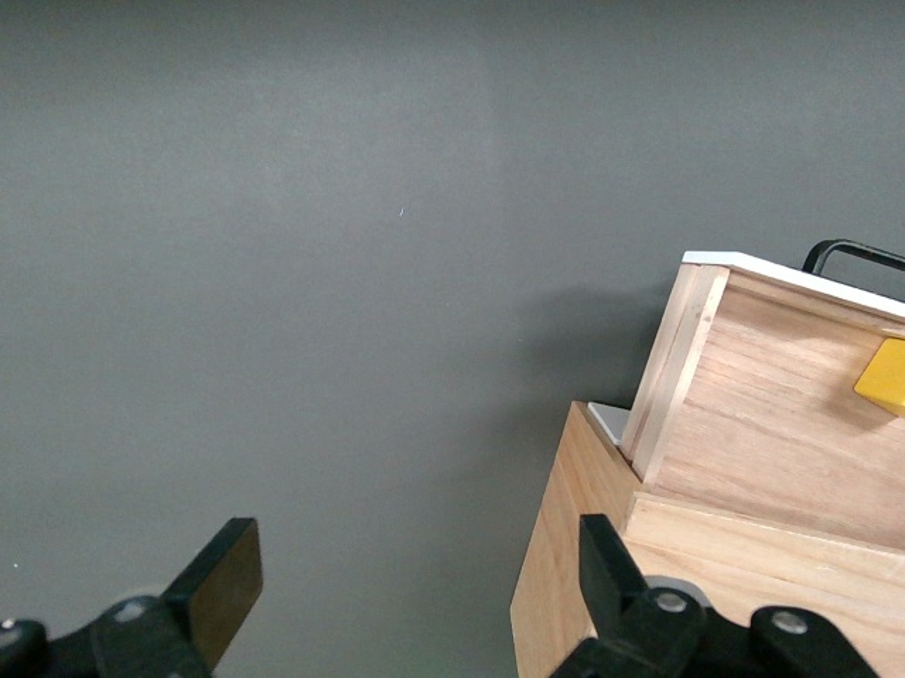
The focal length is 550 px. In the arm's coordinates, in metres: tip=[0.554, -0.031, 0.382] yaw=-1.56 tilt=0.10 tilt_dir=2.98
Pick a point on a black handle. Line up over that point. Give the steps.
Black handle: at (822, 250)
Going straight down, the gripper lands at: (452, 334)
Error right in the image ~ 0.264 m
Error up in the image ~ 0.079 m
Image right, in the arm's axes = (cos(yaw), sin(yaw)) = (cos(-1.56), sin(-1.56)) = (0.011, -1.000)
Image up, in the arm's axes = (-sin(yaw), cos(yaw)) = (1.000, 0.011)
Move = error right * image right + error up * image up = 0.264 * (0.011, -1.000) + 0.079 * (1.000, 0.011) = (0.082, -0.263) m
Target = tip + move = (0.554, -0.031) + (0.082, -0.263) = (0.636, -0.294) m
Length of the move = sqrt(0.082**2 + (-0.263)**2) = 0.275 m
Lined up before the move (within 0.02 m)? 0.275 >= 0.02, so no
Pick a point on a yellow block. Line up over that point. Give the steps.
Yellow block: at (881, 384)
Going straight down, the gripper lands at: (452, 334)
Error right in the image ~ 0.324 m
Error up in the image ~ -0.021 m
Image right, in the arm's axes = (cos(yaw), sin(yaw)) = (cos(-1.56), sin(-1.56)) = (0.011, -1.000)
Image up, in the arm's axes = (-sin(yaw), cos(yaw)) = (1.000, 0.011)
Move = error right * image right + error up * image up = 0.324 * (0.011, -1.000) + (-0.021) * (1.000, 0.011) = (-0.017, -0.324) m
Target = tip + move = (0.554, -0.031) + (-0.017, -0.324) = (0.537, -0.355) m
Length of the move = sqrt((-0.017)**2 + (-0.324)**2) = 0.324 m
Lined up before the move (within 0.02 m)? 0.324 >= 0.02, so no
